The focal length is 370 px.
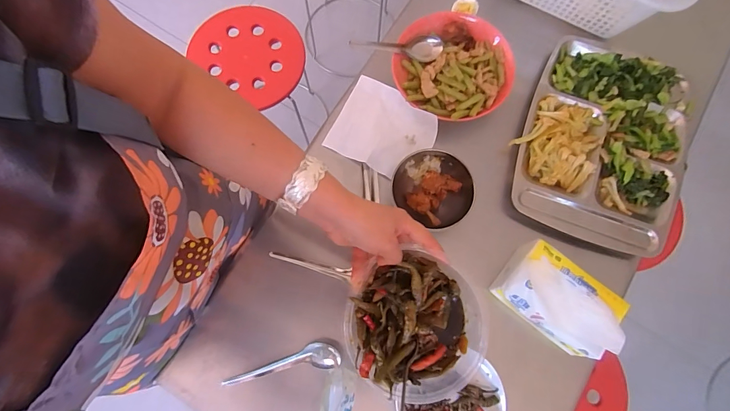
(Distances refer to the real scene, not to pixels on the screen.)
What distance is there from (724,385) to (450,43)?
4.764ft

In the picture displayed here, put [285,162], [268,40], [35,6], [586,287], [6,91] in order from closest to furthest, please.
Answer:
1. [6,91]
2. [35,6]
3. [285,162]
4. [586,287]
5. [268,40]

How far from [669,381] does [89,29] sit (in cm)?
178.8

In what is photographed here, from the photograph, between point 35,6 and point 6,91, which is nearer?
point 6,91

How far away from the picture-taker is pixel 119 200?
0.758 feet

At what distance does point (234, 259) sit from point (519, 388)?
0.490 metres

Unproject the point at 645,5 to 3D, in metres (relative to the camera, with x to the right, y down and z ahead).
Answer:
(0.408, -0.291, 0.536)

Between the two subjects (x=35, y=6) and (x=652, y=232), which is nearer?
(x=35, y=6)

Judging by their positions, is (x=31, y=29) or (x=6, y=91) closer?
(x=6, y=91)

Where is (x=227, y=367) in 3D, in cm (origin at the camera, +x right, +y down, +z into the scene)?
(-20.5, 24.3, 55.1)

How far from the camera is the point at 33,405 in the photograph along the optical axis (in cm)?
19.8

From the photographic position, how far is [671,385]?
50.70 inches

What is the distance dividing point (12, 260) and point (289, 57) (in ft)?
2.957

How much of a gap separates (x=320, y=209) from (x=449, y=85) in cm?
34.4

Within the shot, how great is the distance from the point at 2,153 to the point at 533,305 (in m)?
0.535

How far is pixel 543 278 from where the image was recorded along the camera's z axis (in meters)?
0.492

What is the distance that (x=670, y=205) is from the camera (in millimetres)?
577

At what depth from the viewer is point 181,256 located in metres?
0.392

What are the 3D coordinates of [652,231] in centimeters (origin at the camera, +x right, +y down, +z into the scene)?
(43.3, 3.9, 55.5)

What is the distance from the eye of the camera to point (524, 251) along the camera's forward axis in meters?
0.522

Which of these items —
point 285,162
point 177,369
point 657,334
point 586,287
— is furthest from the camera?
point 657,334

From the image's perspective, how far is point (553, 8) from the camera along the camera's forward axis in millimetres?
643

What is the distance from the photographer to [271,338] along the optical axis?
63.5 centimetres
